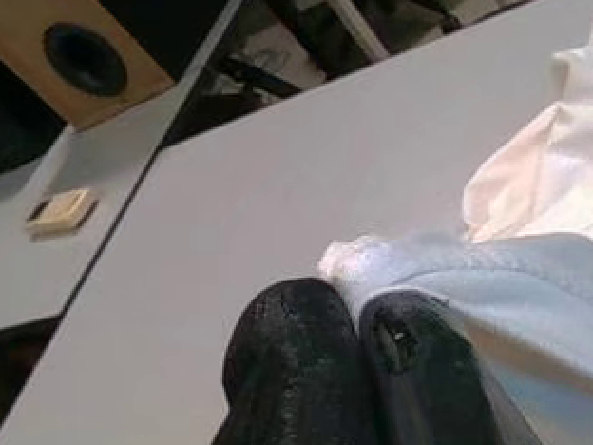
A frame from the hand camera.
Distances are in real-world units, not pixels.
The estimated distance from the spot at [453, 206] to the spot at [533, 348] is 35.4 centimeters.
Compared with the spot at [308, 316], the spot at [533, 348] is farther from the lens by 2.2 centimeters.
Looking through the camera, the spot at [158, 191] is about 74.8 centimeters away.
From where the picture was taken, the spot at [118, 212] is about 77.1 centimeters away.
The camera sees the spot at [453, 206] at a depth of 45.4 centimeters.
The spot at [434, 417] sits 6.5 centimeters from the camera.
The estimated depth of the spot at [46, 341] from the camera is 75.0 centimeters.
